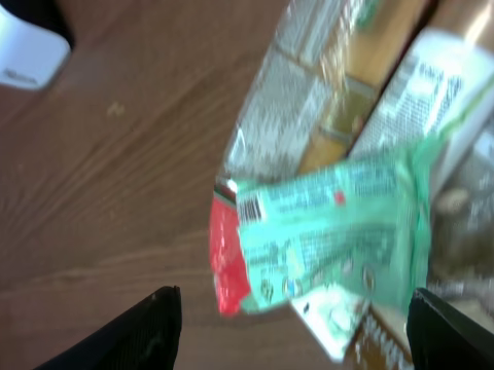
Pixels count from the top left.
If the hand keeps moving straight where it points, how far until the fingertips are level with the green packet @ (333, 229)? (Unit: inches) Roughly is fine. Tell me briefly.
To be level with the green packet @ (333, 229), the gripper must still advance 3 in.
Is the gripper lined up with the green packet @ (333, 229) to within 2 in? Return a boolean.
true
